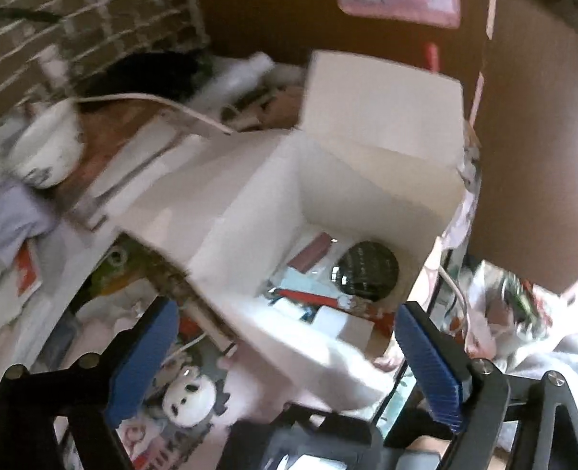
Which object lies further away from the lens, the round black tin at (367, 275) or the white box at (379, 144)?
The round black tin.

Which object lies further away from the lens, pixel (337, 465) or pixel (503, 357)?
Pixel (503, 357).

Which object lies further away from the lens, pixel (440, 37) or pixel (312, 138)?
Pixel (440, 37).

